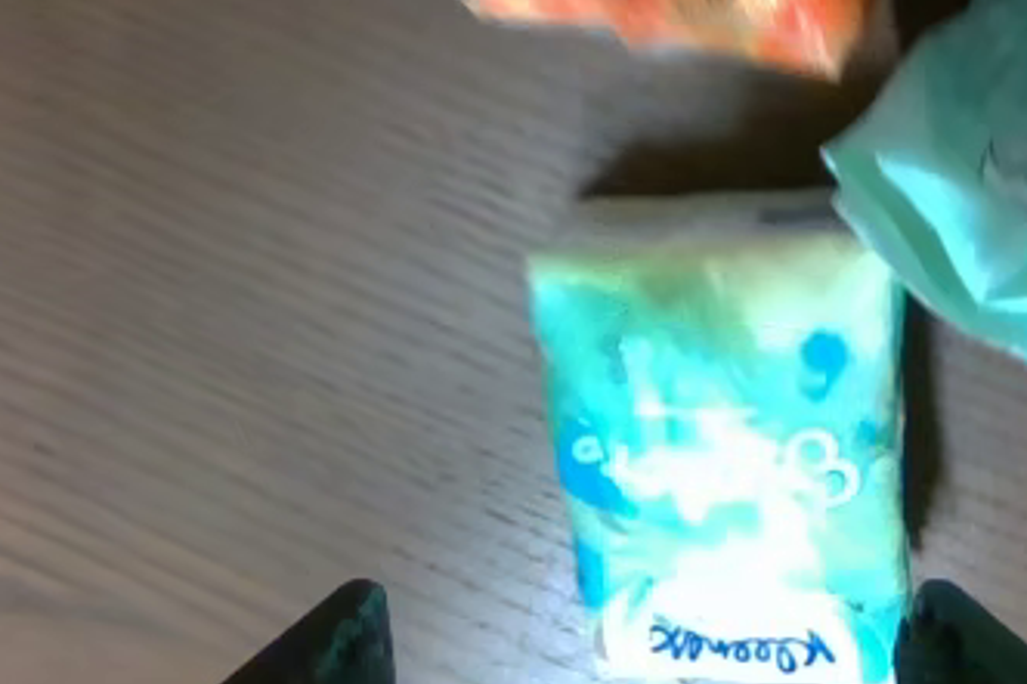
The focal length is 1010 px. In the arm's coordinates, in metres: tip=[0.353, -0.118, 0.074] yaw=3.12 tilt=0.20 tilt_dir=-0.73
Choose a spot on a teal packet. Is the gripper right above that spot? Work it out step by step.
Teal packet: pixel (713, 298)
Going straight down, the gripper lands at: (677, 429)
Offset right in the picture ≈ 0.005 m
Offset up in the picture ≈ 0.019 m
Picture right, in the arm's axes = (cos(yaw), sin(yaw)) = (cos(3.12), sin(3.12)) = (-1.000, 0.022)
Picture up, in the arm's axes = (-sin(yaw), cos(yaw)) = (-0.022, -1.000)
Move = offset right * picture right + offset up * picture up = 0.005 * (-1.000, 0.022) + 0.019 * (-0.022, -1.000) = (-0.005, -0.019) m
Target = tip + move = (0.353, -0.118) + (-0.005, -0.019) = (0.348, -0.137) m
Distance to move = sqrt((-0.005)^2 + (-0.019)^2) = 0.01965 m
Lined up (within 0.02 m)? 0.01965 < 0.02, so yes
